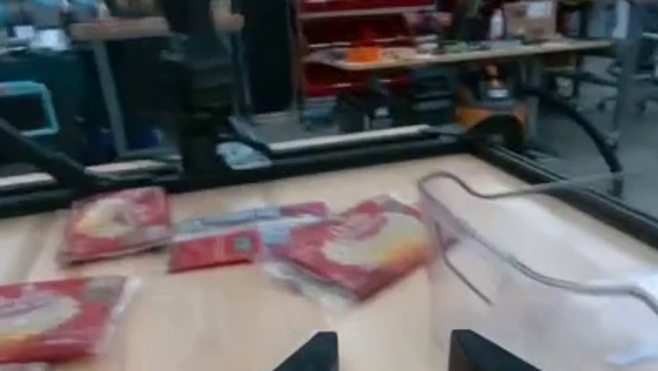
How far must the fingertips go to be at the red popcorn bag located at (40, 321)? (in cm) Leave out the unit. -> 35.5
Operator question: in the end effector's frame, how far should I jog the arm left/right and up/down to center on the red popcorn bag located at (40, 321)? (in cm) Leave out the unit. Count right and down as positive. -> (-22.5, 12.1)
